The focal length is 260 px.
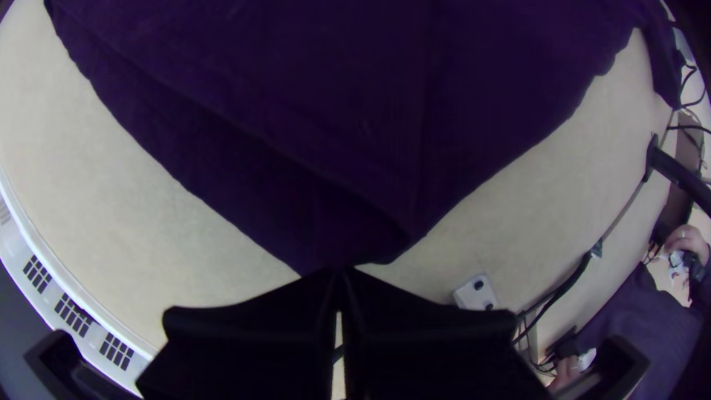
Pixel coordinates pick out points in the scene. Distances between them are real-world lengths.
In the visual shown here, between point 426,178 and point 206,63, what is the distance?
0.369 ft

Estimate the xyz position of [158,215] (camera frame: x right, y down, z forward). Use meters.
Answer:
(-0.109, 0.008, 0.112)

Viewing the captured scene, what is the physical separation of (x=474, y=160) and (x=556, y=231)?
0.116 metres

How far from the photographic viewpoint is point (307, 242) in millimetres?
129

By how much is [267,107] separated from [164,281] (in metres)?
0.138

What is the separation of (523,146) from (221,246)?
175 millimetres

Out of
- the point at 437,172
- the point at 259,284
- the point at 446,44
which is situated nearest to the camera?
the point at 446,44

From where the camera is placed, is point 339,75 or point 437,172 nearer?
point 339,75

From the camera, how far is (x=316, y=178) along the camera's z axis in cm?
11.6

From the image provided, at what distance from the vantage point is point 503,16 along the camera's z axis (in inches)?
3.29

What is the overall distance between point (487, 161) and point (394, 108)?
2.21 inches

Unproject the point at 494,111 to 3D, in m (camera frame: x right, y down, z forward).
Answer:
(0.068, -0.043, 0.107)

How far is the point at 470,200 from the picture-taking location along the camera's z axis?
13.1cm

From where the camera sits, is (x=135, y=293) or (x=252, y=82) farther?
(x=135, y=293)

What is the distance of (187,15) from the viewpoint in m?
0.070

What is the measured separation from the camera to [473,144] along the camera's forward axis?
0.372 feet

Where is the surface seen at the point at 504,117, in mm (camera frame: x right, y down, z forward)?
(76, -42, 109)

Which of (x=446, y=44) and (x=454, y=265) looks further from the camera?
(x=454, y=265)

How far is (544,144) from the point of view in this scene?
0.120 meters

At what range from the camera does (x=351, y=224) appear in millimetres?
127

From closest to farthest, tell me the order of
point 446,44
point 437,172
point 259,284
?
1. point 446,44
2. point 437,172
3. point 259,284

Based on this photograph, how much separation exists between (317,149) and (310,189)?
1.9 cm

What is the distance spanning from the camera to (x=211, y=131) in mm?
99
